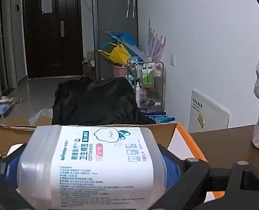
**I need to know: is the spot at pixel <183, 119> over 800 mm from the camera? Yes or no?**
yes

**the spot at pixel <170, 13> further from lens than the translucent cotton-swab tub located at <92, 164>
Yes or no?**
yes

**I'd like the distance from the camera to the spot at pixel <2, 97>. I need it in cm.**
The spot at pixel <2, 97> sits about 279.9 cm away.

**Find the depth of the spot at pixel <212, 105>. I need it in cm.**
116.6 cm from the camera.

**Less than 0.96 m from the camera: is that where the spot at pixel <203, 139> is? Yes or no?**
yes

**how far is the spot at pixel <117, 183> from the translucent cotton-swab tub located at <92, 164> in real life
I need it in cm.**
Somewhere around 1.6 cm.

